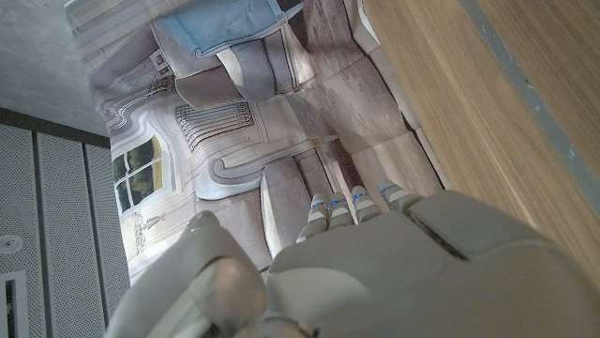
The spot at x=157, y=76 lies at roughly 65.2cm from the camera.
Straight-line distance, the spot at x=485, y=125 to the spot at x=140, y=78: 88.2cm.
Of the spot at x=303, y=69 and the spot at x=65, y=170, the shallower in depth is the spot at x=303, y=69.
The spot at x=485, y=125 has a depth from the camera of 30.2cm.
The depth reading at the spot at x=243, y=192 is 46.0cm.
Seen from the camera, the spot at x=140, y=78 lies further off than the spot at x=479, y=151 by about 32.2cm.
